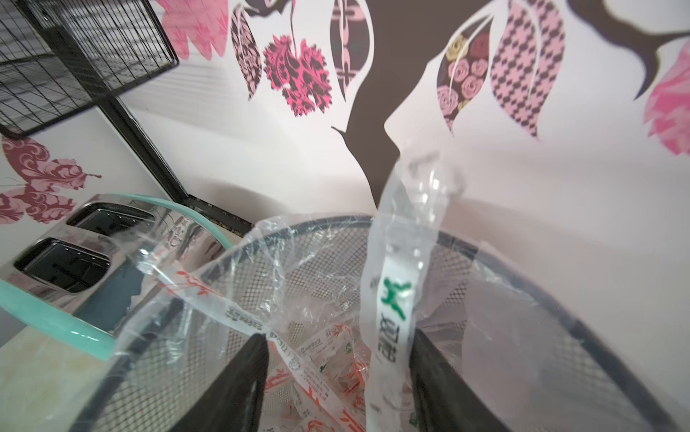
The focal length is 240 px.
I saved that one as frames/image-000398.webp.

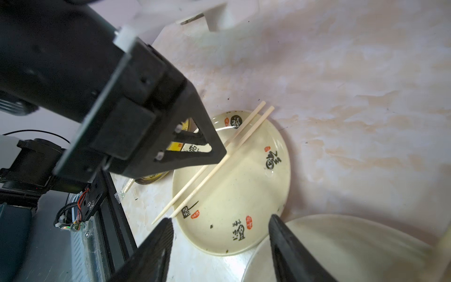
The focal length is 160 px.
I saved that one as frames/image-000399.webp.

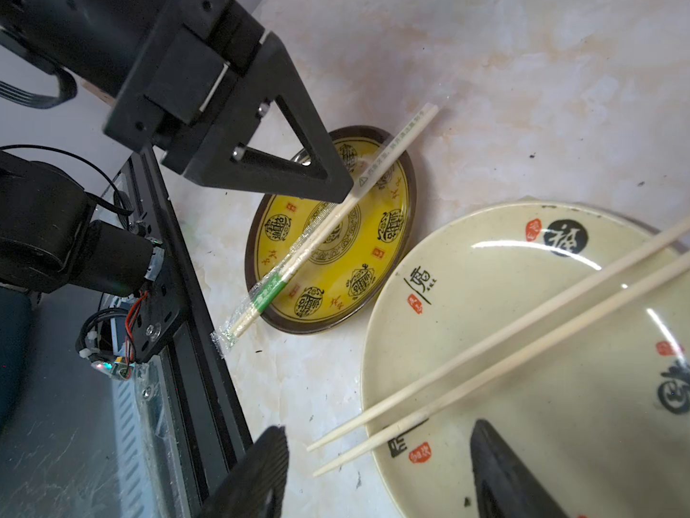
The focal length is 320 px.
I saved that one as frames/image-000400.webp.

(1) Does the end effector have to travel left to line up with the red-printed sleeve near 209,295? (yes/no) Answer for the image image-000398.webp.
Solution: yes
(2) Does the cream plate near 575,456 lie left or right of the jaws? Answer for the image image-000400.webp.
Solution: right
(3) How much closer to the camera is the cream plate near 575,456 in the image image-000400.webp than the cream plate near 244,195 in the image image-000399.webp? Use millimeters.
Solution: 40mm
